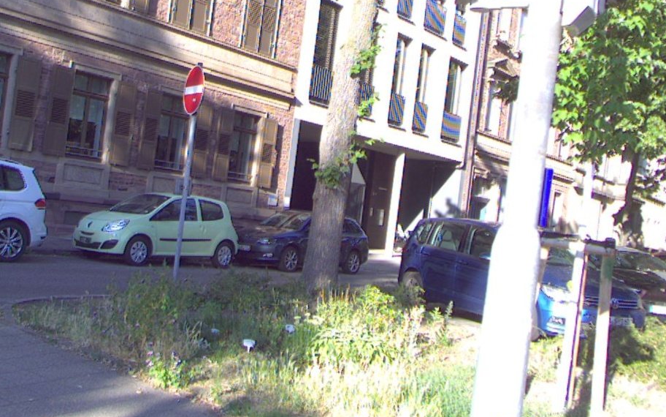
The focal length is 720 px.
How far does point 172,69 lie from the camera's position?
18536 millimetres

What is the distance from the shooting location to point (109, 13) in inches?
667

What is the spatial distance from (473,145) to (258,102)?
13.2 m

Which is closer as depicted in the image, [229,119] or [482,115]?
[229,119]

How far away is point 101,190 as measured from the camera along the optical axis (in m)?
17.2

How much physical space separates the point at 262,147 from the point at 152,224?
320 inches

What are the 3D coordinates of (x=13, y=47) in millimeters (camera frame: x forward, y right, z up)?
(15049, -7018, 3393)

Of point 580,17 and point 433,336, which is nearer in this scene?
point 580,17

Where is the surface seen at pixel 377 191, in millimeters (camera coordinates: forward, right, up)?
(31108, 1817, 725)

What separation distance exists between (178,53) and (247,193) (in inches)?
182

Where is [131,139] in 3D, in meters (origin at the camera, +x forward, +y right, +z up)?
(17.61, -5.09, 1.68)

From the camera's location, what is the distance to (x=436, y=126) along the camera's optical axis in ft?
96.1

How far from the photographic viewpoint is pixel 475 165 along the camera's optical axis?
3208 centimetres

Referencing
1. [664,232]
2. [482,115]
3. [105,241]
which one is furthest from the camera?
[664,232]

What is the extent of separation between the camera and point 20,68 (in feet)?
49.7

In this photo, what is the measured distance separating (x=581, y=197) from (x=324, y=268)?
35.5 m

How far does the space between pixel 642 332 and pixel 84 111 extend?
13213 millimetres

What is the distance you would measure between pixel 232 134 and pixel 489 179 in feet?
53.6

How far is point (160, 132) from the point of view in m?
19.3

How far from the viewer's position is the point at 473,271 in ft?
37.4

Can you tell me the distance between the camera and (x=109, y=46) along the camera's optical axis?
16865mm

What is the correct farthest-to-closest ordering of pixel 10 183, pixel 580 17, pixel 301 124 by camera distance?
pixel 301 124
pixel 10 183
pixel 580 17

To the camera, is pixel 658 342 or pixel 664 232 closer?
pixel 658 342
